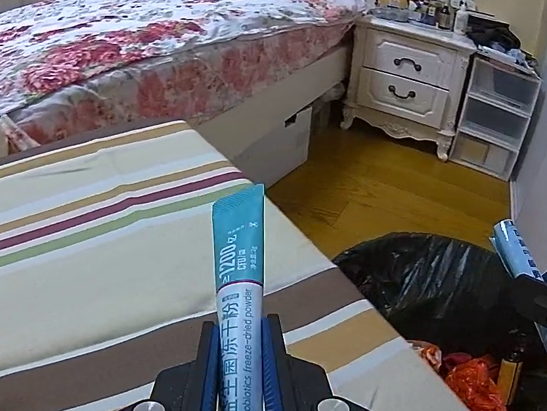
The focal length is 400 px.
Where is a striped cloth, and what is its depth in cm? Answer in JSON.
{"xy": [23, 294], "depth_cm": 22.4}
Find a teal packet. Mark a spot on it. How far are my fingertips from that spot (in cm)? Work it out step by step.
Where the fingertips would meet: pixel (238, 338), depth ≈ 13.1 cm
Teal packet: pixel (235, 214), depth ≈ 14.5 cm
Forward = object depth − fingertip depth = 14.5 − 13.1 = 1.4 cm
Right of the fingertips ≈ -0.1 cm
Down from the fingertips ≈ -4.2 cm
Straight-line distance = √(forward² + right² + down²) = √(1.4² + (-0.1)² + (-4.2)²) = 4.4 cm
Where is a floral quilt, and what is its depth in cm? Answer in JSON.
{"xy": [133, 45], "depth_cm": 71.9}
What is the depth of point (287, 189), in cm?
143.8
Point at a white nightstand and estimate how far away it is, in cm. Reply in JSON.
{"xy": [406, 69], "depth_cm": 152.4}
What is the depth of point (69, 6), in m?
1.400
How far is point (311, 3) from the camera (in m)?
1.279
